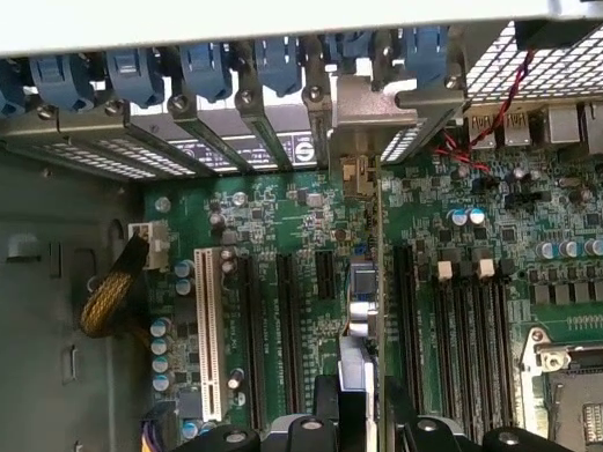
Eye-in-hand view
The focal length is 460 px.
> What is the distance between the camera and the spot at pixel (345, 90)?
It's roughly 13.4 cm from the lens.
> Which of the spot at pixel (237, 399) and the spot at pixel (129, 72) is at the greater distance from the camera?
The spot at pixel (237, 399) is the more distant one.
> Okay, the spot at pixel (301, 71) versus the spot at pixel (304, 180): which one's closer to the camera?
The closer one is the spot at pixel (301, 71).
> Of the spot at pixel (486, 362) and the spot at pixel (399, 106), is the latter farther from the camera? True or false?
False
